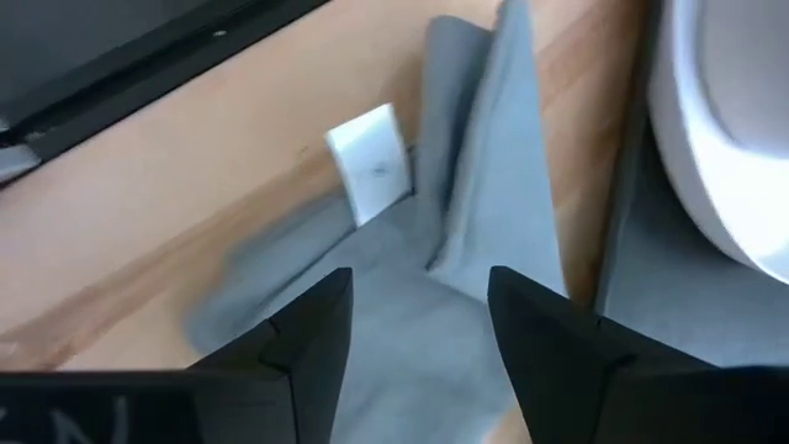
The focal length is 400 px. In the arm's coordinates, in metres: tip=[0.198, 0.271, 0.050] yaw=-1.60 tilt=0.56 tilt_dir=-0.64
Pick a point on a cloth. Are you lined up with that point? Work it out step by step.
Cloth: pixel (425, 395)
Going straight down, the gripper lands at: (373, 280)
Offset right in the image ≈ 0.026 m
Offset up in the image ≈ -0.050 m
Image right, in the arm's axes = (cos(yaw), sin(yaw)) = (cos(-1.60), sin(-1.60)) = (-0.029, -1.000)
Image up, in the arm's axes = (-sin(yaw), cos(yaw)) = (1.000, -0.029)
Move = offset right × image right + offset up × image up = 0.026 × (-0.029, -1.000) + (-0.050) × (1.000, -0.029) = (-0.051, -0.025) m
New position = tip + move = (0.198, 0.271) + (-0.051, -0.025) = (0.147, 0.246) m
Distance to move = √((-0.051)² + (-0.025)²) = 0.057 m
Lined up (within 0.02 m)? 0.057 ≥ 0.02, so no
